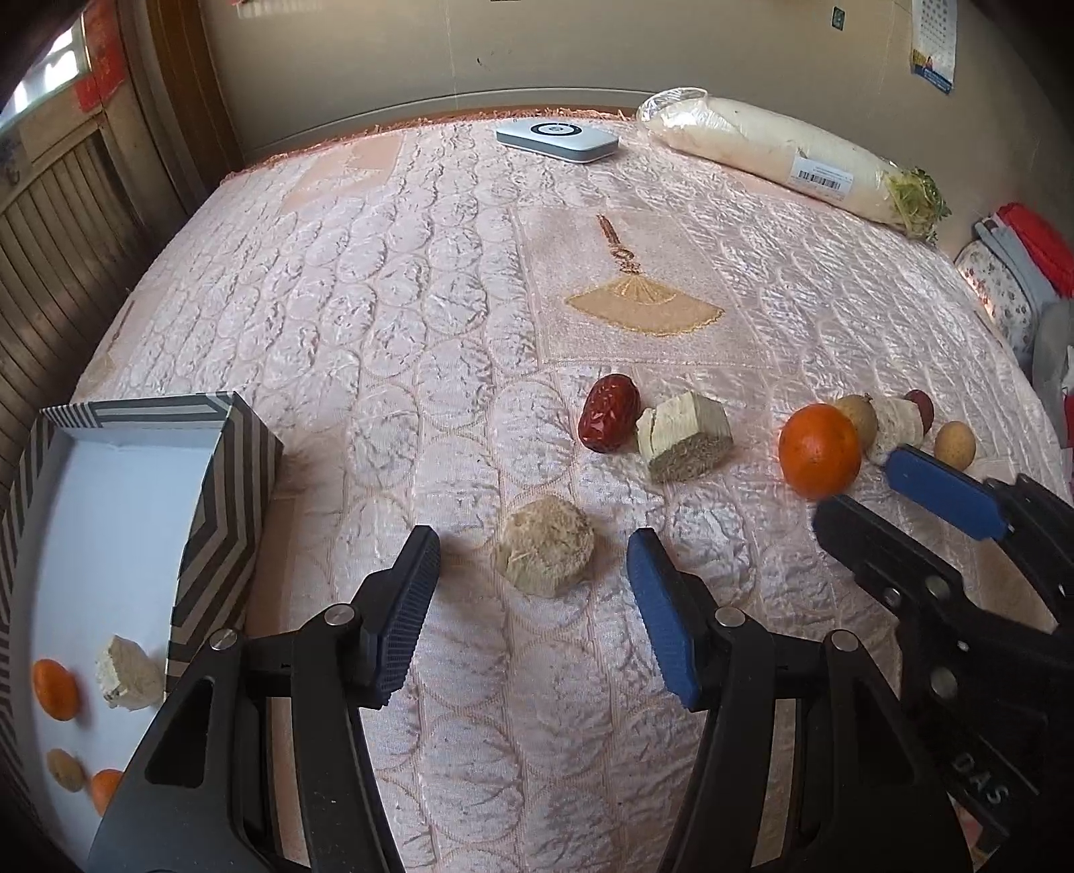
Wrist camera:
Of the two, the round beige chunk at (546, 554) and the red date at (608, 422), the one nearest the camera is the round beige chunk.
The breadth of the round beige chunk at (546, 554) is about 3cm.
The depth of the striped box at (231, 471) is 11cm.
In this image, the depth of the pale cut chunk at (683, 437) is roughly 12cm.
